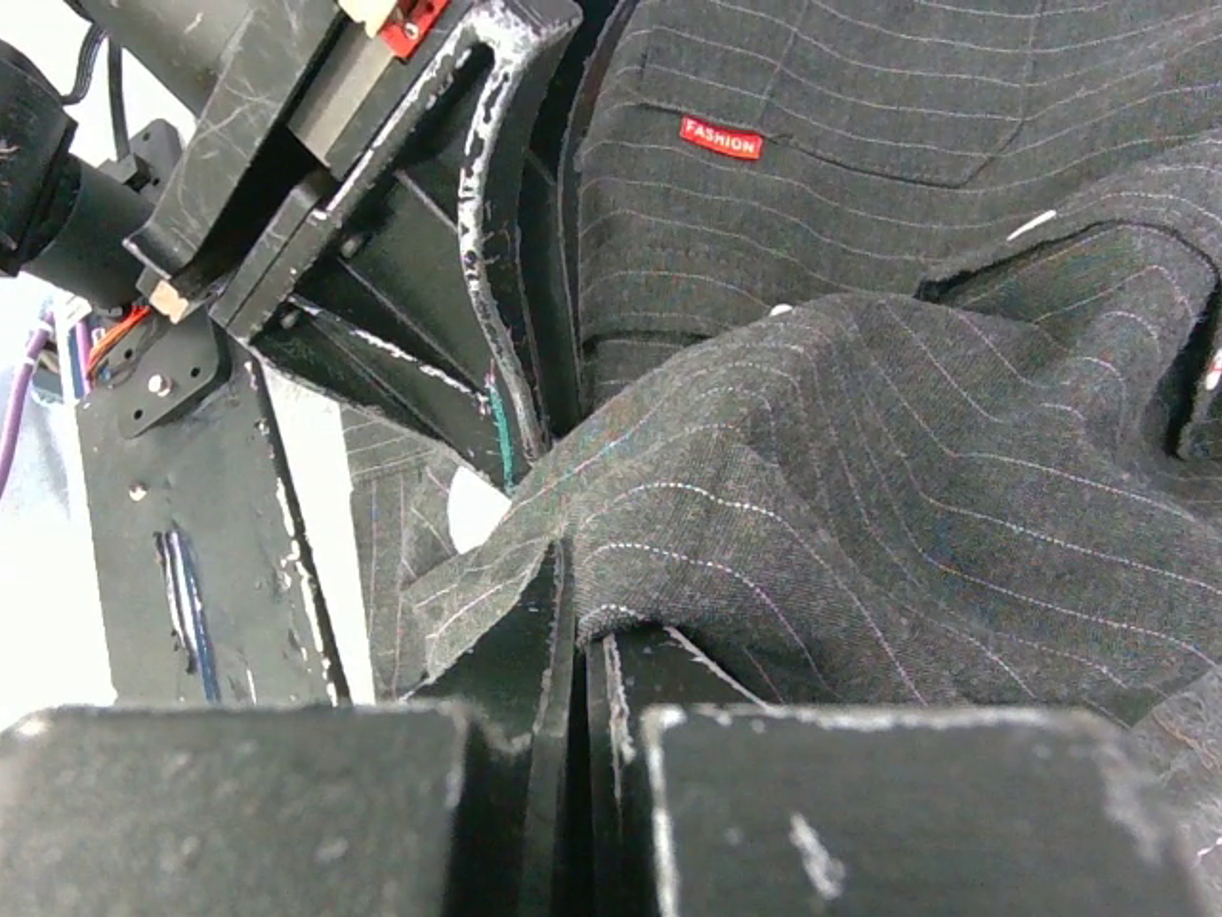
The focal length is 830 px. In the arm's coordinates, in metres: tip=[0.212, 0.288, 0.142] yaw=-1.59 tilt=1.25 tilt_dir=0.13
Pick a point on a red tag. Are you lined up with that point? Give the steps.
Red tag: at (739, 144)
Where the gripper would land if lowered straight down: (749, 639)
Gap right in the image ≈ 0.023 m
Gap up in the image ≈ 0.128 m
Image right, in the arm's axes = (cos(yaw), sin(yaw)) = (cos(-1.59), sin(-1.59)) = (-0.019, -1.000)
Image up, in the arm's axes = (-sin(yaw), cos(yaw)) = (1.000, -0.019)
Move = gap right × image right + gap up × image up = 0.023 × (-0.019, -1.000) + 0.128 × (1.000, -0.019) = (0.128, -0.025) m
Target = tip + move = (0.212, 0.288) + (0.128, -0.025) = (0.340, 0.263) m
Distance to move = √(0.128² + (-0.025)²) = 0.130 m
Lined up (within 0.02 m)? 0.130 ≥ 0.02, so no
